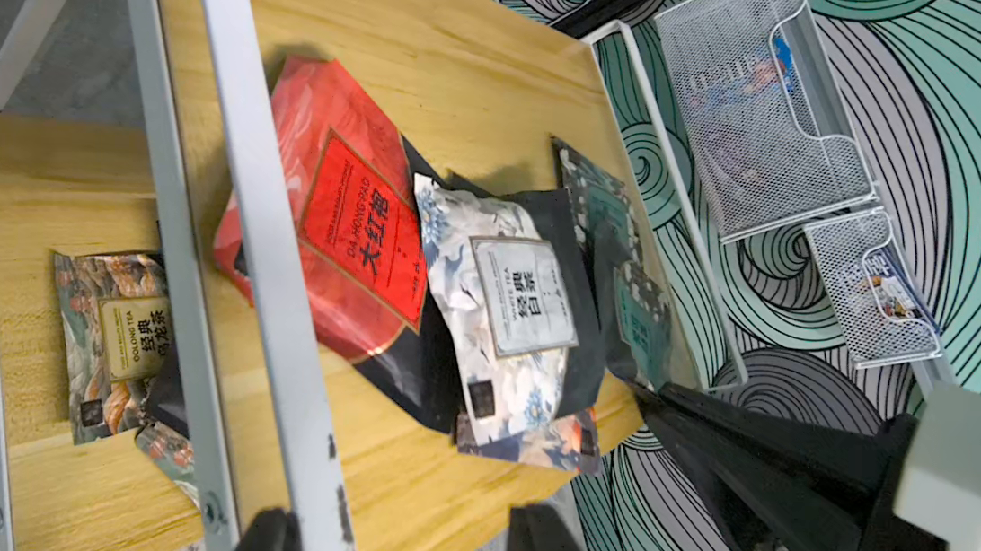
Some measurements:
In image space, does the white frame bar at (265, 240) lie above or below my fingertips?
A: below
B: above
B
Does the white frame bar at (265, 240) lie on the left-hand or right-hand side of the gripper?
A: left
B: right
A
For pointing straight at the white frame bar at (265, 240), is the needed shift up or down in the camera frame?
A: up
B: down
A
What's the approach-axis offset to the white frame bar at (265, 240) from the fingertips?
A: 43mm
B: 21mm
A
